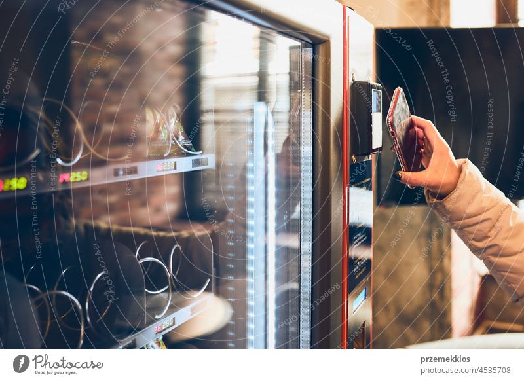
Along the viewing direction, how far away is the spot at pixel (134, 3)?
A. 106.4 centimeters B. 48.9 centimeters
A
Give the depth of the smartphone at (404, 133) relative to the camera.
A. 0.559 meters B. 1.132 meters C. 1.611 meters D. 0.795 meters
B
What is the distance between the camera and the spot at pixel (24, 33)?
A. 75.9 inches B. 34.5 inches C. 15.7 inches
B
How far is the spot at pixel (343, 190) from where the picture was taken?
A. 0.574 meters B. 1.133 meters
B
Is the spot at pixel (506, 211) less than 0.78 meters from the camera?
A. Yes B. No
B
